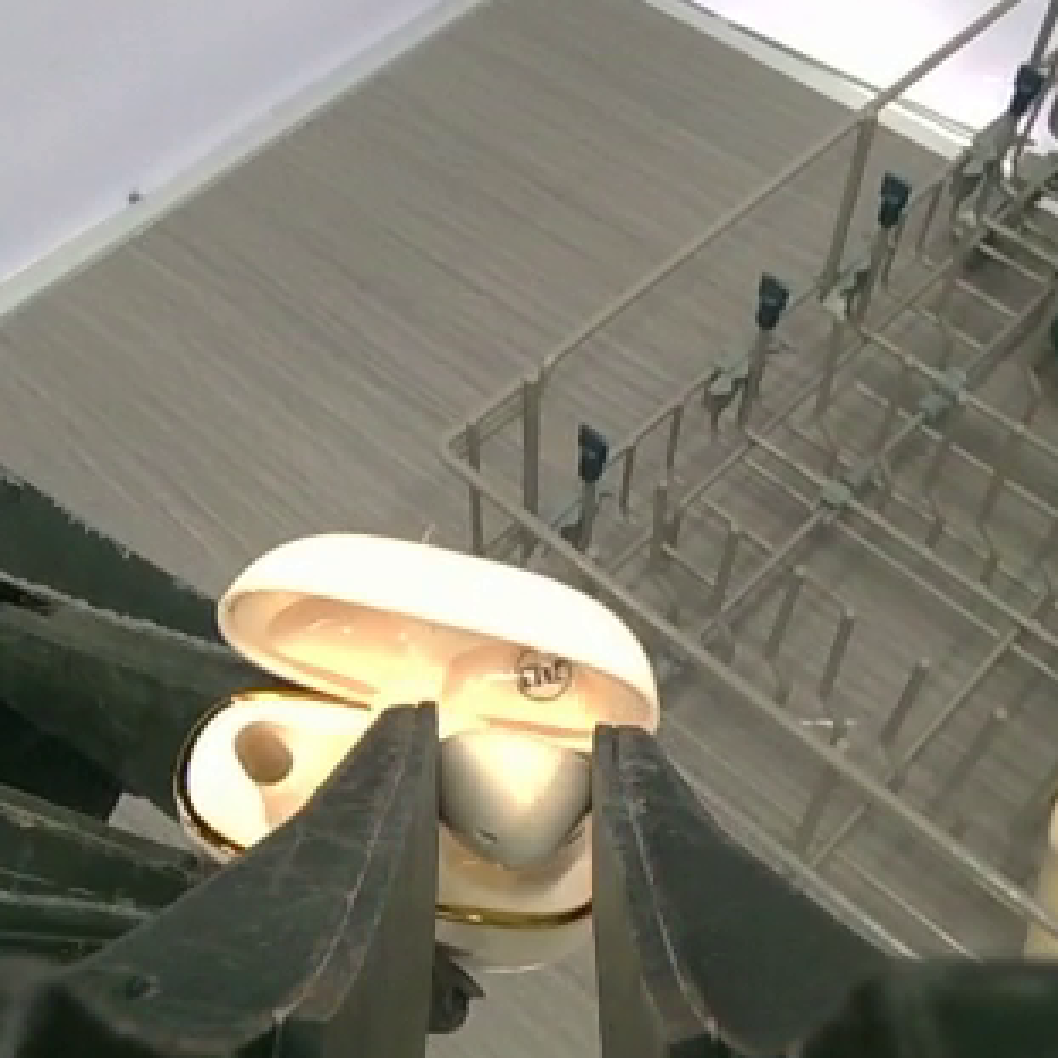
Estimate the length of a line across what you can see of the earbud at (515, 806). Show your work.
Physical size ≈ 1.5 cm
Endpoints: (515, 733), (515, 865)
Apparent size = 865 - 733 = 132 px
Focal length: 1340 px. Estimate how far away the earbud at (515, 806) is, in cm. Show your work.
Depth = focal length · physical size / apparent size = 1340 · 1.5 / 132 = 15.2 cm
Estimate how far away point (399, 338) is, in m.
0.639
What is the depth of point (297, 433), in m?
0.607
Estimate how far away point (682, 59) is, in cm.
75.7
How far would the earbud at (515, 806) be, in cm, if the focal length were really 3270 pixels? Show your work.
Depth = focal length · physical size / apparent size = 3270 · 1.5 / 132 = 37.2 cm
